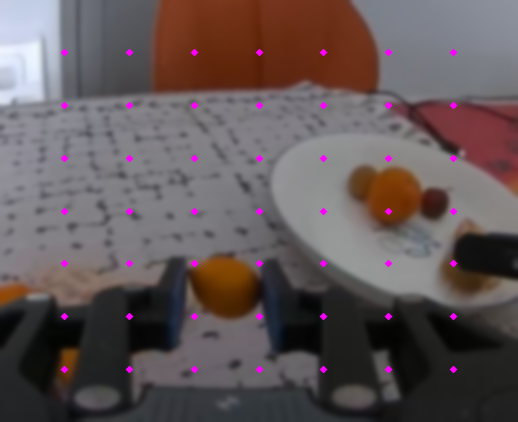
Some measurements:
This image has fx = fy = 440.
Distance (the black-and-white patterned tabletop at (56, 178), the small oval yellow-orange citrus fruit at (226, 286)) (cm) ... 23.3
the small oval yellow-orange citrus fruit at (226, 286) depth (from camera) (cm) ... 13.6
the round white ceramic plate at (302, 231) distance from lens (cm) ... 25.5
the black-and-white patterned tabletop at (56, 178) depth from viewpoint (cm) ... 31.1
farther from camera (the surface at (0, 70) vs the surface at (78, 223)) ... surface at (0, 70)
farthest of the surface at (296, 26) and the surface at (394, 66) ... surface at (394, 66)
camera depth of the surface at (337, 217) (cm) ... 31.5
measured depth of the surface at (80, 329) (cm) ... 9.1
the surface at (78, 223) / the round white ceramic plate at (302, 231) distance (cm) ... 14.3
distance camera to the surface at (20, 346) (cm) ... 7.0
